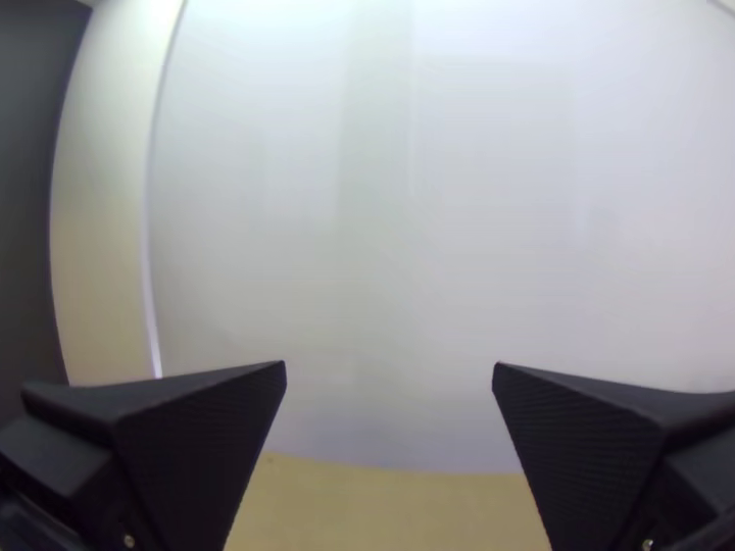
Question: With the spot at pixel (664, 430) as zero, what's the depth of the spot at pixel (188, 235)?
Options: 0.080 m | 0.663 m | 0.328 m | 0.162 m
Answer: 0.663 m

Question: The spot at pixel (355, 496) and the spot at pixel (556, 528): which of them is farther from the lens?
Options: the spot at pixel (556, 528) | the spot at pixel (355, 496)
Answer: the spot at pixel (355, 496)

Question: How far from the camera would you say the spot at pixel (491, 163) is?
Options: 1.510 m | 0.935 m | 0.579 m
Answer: 0.579 m

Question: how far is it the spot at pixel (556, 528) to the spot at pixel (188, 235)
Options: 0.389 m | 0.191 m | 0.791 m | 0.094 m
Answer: 0.791 m

